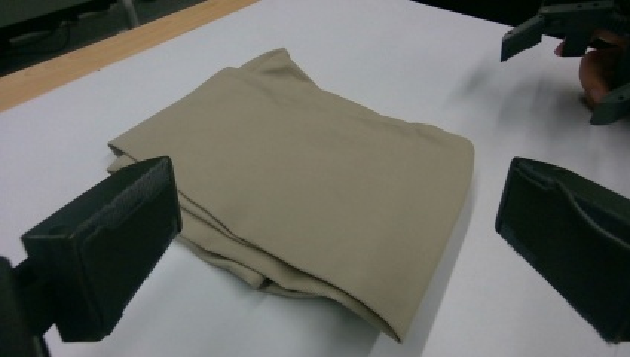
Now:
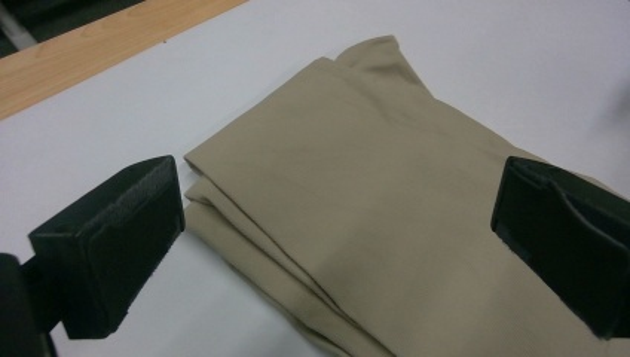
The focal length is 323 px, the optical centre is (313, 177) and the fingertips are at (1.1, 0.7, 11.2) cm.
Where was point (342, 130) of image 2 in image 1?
[243, 114]
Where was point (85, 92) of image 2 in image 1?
[24, 111]
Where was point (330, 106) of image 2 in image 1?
[233, 99]
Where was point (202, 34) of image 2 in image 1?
[132, 63]
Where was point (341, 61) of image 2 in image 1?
[243, 68]
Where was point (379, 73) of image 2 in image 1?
[275, 75]
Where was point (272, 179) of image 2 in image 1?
[184, 152]
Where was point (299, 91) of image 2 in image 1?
[209, 91]
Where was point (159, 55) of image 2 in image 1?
[95, 79]
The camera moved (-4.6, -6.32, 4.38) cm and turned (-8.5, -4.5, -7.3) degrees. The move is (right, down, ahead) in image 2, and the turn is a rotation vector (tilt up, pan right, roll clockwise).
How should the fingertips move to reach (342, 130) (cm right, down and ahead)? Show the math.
Same point in image 1: (243, 114)
Lens distortion: small
With the camera's turn undone = (243, 114) rotated by (8.5, 4.5, 7.3) degrees = (279, 57)
Disparity in y = 57 − 130 = -73 px
Pixels from centre = 57 − 177 = -120 px
Depth = (focal length × move down − pixels from centre × move ahead) / disparity = (323 × (-6.32) − (-120) × 4.38) / (-73) = (-2041.36 − (-525.6)) / (-73) = -1515.76 / (-73) = 20.8 cm
Right of the camera = (x − centre x) × depth / focal length = (342 − 313) × 20.8 / 323 = 1.9 cm
Down from the camera = (y − centre y) × depth / focal length = (130 − 177) × 20.8 / 323 = -3.0 cm
Offset = (right, down, depth) − fingertips = (1.9, -3.0, 20.8) − (1.1, 0.7, 11.2) = (0.8, -3.7, 9.6) cm
Between the fingers? no
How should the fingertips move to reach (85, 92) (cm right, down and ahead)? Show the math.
Same point in image 1: (24, 111)
Lens distortion: small
With the camera's turn undone = (24, 111) rotated by (8.5, 4.5, 7.3) degrees = (67, 30)
Disparity in y = 30 − 92 = -62 px
Pixels from centre = 30 − 177 = -147 px
Depth = (focal length × move down − pixels from centre × move ahead) / disparity = (323 × (-6.32) − (-147) × 4.38) / (-62) = (-2041.36 − (-643.86)) / (-62) = -1397.5 / (-62) = 22.5 cm
Right of the camera ≈ -16.1 cm
Down from the camera ≈ -6.0 cm
Offset = (right, down, depth) − fingertips = (-16.1, -6.0, 22.5) − (1.1, 0.7, 11.2) = (-17.2, -6.7, 11.3) cm
Between the fingers? no
